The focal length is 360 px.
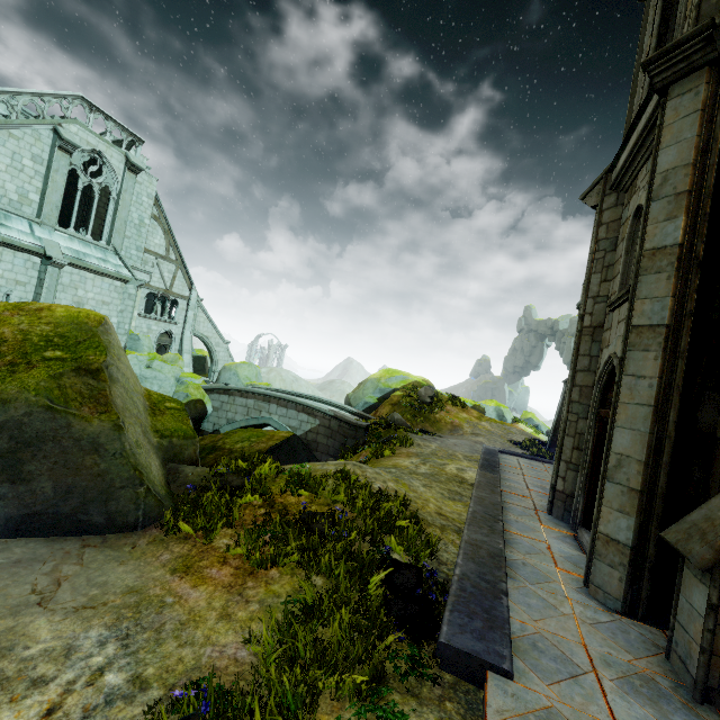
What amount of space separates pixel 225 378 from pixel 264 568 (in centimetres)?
2459

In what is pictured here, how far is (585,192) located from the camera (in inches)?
381

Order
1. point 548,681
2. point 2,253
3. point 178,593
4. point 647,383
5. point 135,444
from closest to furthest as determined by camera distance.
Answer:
point 548,681, point 178,593, point 647,383, point 135,444, point 2,253

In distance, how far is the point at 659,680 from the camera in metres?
3.84

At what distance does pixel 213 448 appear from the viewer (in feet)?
33.6

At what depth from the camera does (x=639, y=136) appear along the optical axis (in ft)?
23.8

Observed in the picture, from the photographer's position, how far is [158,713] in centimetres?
292

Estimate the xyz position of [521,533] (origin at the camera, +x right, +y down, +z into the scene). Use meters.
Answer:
(3.33, 3.59, 7.43)

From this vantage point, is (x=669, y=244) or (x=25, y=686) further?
(x=669, y=244)

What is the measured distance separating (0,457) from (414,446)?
1351 cm

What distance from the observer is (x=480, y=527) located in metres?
7.06

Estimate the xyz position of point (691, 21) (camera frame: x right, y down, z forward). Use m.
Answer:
(5.59, -5.70, 6.07)

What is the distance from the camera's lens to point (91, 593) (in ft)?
13.7

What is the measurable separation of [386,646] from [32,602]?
3.86 meters

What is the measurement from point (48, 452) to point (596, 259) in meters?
12.0

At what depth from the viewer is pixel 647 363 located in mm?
5359

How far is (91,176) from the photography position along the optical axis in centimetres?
2056

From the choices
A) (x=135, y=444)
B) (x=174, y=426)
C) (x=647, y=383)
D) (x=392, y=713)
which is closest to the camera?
(x=392, y=713)

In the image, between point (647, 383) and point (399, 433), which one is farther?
point (399, 433)

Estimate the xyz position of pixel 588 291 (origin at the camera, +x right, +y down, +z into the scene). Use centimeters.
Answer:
(582, -173, 915)

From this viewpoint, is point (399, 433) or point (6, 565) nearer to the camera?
point (6, 565)

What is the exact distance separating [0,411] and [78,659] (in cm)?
393

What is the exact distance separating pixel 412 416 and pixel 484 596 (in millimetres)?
16844
